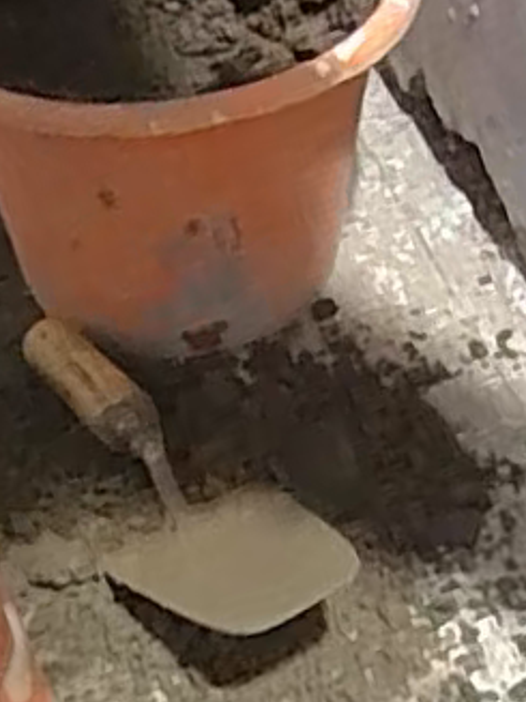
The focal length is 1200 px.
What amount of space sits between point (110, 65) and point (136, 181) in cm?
15.9

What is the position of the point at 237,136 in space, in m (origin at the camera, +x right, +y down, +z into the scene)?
(-0.013, -0.101, 0.566)

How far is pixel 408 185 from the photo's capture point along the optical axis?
0.815 metres

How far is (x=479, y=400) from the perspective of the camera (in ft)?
2.164

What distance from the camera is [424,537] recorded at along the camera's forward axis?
0.579m

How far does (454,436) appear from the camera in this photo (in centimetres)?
63.5

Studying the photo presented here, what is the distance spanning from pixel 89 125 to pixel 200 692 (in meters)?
0.262

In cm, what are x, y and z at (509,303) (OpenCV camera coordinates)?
(14.4, -2.7, 71.5)

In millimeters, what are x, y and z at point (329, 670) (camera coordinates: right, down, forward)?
(29, 139, 523)

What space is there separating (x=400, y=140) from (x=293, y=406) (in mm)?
290

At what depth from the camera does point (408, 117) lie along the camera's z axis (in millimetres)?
864

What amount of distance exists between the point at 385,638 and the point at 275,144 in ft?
0.794

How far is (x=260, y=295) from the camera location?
67.2cm

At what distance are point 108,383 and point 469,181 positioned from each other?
330mm

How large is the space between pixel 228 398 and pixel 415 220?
0.721 ft

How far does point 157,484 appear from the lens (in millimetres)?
578

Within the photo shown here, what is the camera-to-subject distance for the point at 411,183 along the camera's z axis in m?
0.818

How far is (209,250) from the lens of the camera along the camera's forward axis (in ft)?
2.076
